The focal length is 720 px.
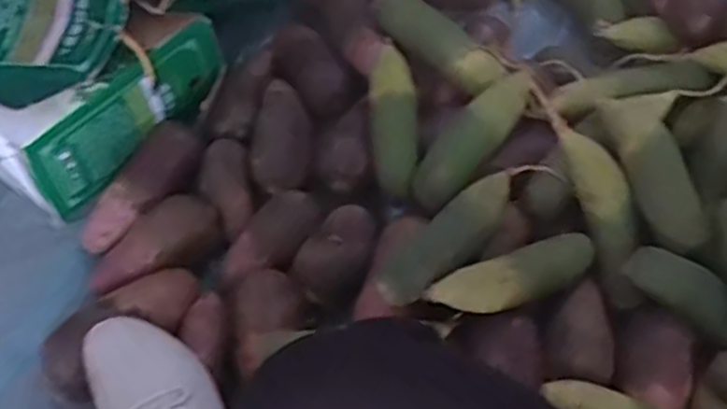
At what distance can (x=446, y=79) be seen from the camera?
875mm

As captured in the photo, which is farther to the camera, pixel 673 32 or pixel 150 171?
pixel 673 32

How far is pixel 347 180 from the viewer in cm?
79.8

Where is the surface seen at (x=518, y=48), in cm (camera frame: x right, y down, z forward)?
(23.1, -23.4, 107.7)

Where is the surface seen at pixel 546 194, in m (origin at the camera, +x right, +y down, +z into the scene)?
(0.202, -0.011, 0.795)

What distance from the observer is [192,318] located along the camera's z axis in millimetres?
720

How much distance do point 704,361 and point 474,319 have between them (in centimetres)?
22.4

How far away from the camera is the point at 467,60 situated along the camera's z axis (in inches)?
33.59

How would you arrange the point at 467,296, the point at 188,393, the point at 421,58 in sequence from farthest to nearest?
the point at 421,58 > the point at 467,296 > the point at 188,393

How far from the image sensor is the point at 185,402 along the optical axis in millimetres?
622

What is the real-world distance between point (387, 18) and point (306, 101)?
0.467 ft

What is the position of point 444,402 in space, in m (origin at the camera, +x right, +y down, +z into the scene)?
(0.036, 0.089, 0.324)

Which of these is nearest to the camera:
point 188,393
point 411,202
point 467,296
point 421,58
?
point 188,393

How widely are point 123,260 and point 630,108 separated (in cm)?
57.0

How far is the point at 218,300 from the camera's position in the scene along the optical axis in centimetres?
72.8

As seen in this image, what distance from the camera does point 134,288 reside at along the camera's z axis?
2.379ft

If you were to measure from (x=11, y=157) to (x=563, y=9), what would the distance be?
2.446 feet

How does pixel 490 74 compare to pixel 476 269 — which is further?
pixel 490 74

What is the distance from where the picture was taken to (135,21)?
77.8cm

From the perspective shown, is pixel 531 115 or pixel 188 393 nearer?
pixel 188 393

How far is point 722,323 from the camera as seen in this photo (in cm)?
69.1

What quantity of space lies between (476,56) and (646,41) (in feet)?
0.767

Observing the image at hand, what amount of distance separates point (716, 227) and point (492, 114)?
0.858 ft
